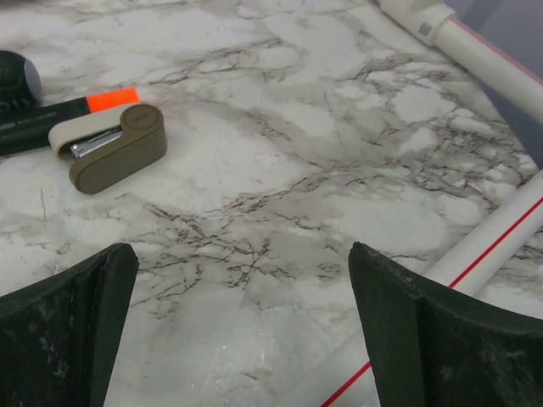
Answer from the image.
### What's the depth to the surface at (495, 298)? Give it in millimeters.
224 millimeters

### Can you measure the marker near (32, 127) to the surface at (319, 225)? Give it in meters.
0.187 meters

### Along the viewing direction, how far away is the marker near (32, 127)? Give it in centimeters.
21.7 centimeters

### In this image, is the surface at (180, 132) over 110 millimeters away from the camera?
yep

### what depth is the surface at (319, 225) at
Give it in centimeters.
23.3 centimeters

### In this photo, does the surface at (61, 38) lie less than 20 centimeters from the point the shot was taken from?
nope

